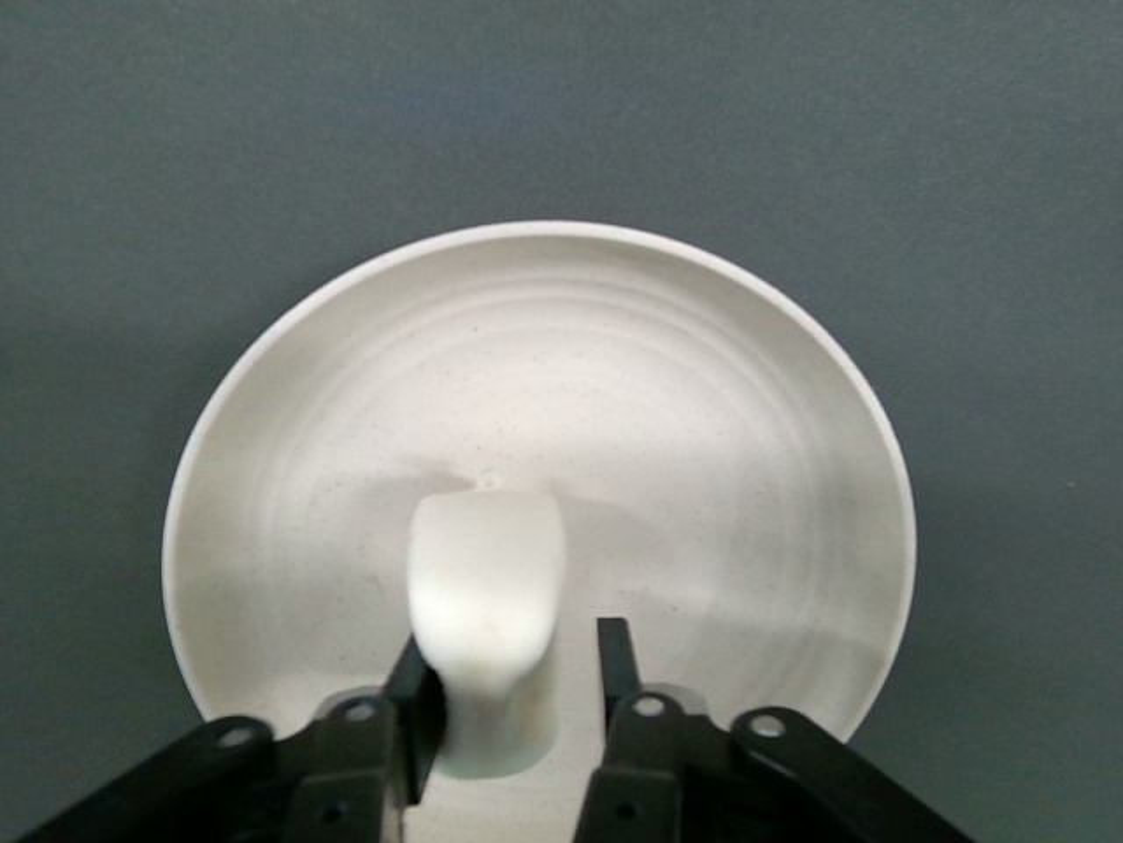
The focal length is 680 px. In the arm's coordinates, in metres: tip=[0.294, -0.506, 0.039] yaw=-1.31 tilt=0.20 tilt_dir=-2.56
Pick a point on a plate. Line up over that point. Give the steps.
Plate: at (700, 403)
Spot straight below the gripper: (524, 686)
Error right in the picture ≈ 0.052 m
Error up in the picture ≈ 0.058 m
Picture right, in the arm's axes = (cos(yaw), sin(yaw)) = (cos(-1.31), sin(-1.31)) = (0.258, -0.966)
Picture up, in the arm's axes = (-sin(yaw), cos(yaw)) = (0.966, 0.258)
Move = error right · picture right + error up · picture up = 0.052 · (0.258, -0.966) + 0.058 · (0.966, 0.258) = (0.069, -0.035) m
Goal = tip + move = (0.294, -0.506) + (0.069, -0.035) = (0.363, -0.541) m
Length of the move = √(0.069² + (-0.035)²) = 0.077 m
Lined up already (within 0.02 m)? 0.077 ≥ 0.02, so no
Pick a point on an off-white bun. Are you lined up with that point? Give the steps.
Off-white bun: at (488, 598)
Spot straight below the gripper: (524, 686)
Error right in the picture ≈ -0.006 m
Error up in the picture ≈ 0.037 m
Picture right, in the arm's axes = (cos(yaw), sin(yaw)) = (cos(-1.31), sin(-1.31)) = (0.258, -0.966)
Picture up, in the arm's axes = (-sin(yaw), cos(yaw)) = (0.966, 0.258)
Move = error right · picture right + error up · picture up = -0.006 · (0.258, -0.966) + 0.037 · (0.966, 0.258) = (0.034, 0.015) m
Goal = tip + move = (0.294, -0.506) + (0.034, 0.015) = (0.328, -0.491) m
Length of the move = √(0.034² + 0.015²) = 0.037 m
Lined up (within 0.02 m)? 0.037 ≥ 0.02, so no
